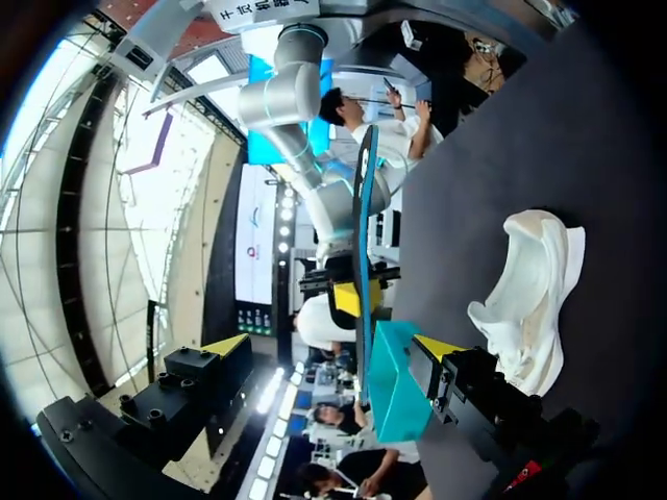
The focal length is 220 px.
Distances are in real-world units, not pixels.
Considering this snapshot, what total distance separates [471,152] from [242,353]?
1.898 ft

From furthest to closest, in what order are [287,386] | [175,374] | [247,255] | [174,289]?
[247,255] > [287,386] > [174,289] > [175,374]

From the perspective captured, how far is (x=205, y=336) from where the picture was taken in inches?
195.27

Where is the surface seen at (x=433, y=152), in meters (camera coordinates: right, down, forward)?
(0.352, -0.355, 0.648)

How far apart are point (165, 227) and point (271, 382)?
189.10 inches

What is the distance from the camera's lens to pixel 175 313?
429.4cm

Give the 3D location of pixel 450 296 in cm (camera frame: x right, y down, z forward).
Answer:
(31.8, 11.0, 52.0)

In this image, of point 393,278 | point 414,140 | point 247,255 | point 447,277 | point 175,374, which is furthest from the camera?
point 247,255

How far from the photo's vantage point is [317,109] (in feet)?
1.323

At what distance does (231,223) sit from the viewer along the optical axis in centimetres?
583.5

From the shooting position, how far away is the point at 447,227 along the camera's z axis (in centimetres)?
56.6

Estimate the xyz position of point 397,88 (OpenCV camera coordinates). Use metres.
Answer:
(0.592, -1.497, 1.493)

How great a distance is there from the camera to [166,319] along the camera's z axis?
4.018 meters

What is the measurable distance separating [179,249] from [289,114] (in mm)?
5426

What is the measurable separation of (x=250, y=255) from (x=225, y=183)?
88.14 inches

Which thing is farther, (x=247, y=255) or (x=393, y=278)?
(x=247, y=255)

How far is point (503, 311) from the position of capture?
201 millimetres

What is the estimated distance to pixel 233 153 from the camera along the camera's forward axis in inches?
221.56

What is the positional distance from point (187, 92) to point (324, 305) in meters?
2.577

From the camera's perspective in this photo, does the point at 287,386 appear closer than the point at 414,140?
No

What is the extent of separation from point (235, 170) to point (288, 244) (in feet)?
9.005

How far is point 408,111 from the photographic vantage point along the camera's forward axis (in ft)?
4.872

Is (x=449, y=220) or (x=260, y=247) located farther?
(x=260, y=247)
